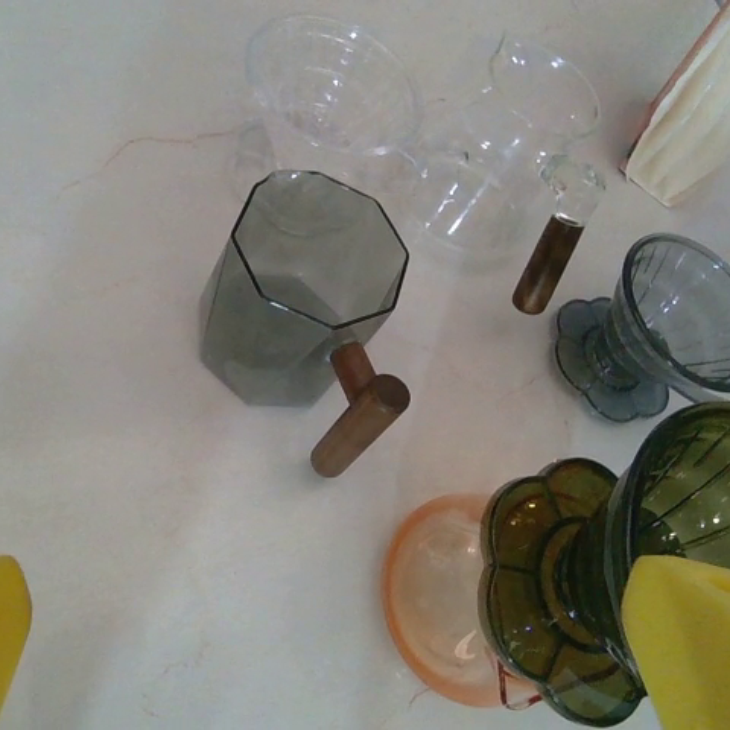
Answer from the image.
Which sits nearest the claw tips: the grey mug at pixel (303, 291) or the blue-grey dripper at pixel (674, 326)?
grey mug
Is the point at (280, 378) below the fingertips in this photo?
no
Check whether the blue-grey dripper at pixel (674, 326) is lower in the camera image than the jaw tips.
no
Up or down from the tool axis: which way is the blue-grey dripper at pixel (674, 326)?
down
